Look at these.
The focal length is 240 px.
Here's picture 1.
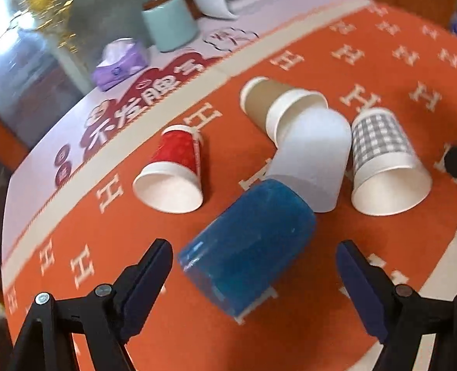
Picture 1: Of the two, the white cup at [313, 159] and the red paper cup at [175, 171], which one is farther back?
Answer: red paper cup
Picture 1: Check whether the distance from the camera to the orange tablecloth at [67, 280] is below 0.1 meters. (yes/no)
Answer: No
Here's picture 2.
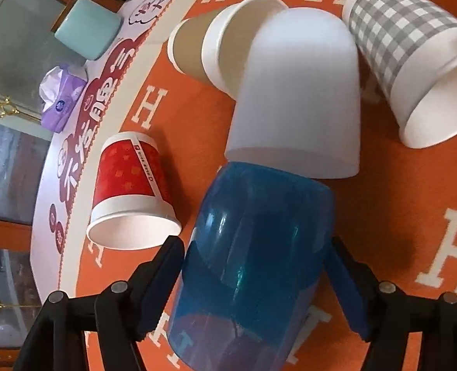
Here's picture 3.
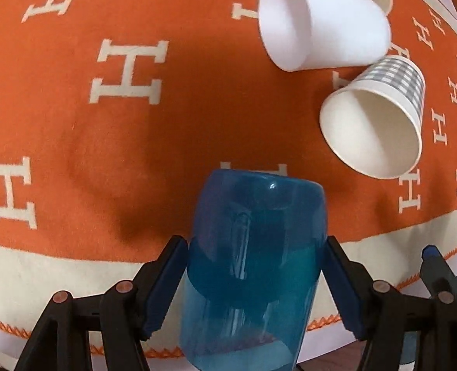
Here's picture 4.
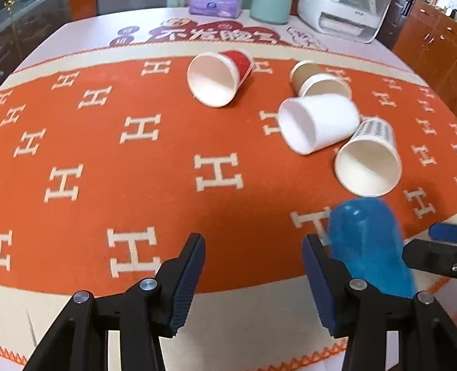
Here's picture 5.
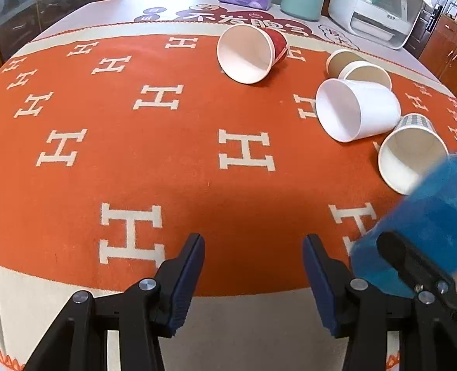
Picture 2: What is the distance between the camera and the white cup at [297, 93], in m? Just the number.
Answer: 0.092
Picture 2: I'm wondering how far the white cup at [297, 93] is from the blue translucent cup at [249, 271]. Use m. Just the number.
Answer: 0.076
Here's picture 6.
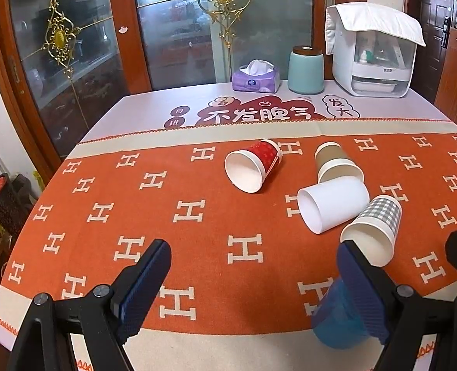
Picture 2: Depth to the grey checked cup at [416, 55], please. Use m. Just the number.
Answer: 0.059
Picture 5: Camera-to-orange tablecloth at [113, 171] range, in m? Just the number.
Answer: 0.176
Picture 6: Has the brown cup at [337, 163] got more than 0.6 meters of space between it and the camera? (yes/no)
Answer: No
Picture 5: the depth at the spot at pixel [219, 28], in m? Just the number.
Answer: 0.364
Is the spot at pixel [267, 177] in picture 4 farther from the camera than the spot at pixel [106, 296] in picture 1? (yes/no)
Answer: Yes
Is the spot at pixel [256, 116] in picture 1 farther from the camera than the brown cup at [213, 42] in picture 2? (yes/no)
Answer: Yes
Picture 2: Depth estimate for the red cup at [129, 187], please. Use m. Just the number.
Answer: 0.149
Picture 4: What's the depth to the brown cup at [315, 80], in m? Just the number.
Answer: 0.263
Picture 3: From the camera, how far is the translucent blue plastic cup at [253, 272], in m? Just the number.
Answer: 0.089
